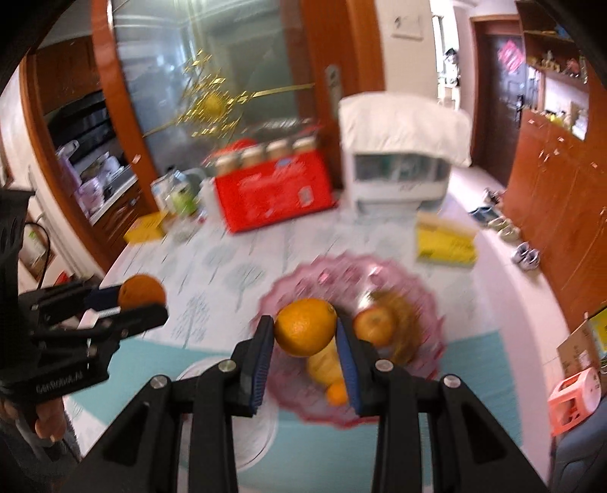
| the point at 315,396 camera range | 0.26 m. |
| depth reading for the point at 278,96 | 0.54 m. |
| the point at 153,206/the point at 276,220 farther from lens | The point at 153,206. |
| camera range to the point at 478,206 | 1.72 m. |
| the point at 343,324 distance to camera | 0.11 m. |
| the point at 315,396 distance from the point at 153,206 | 0.92 m. |
| camera-to-point at 398,286 distance | 0.36 m. |
| direct distance the point at 343,324–the point at 276,220 | 0.50 m. |
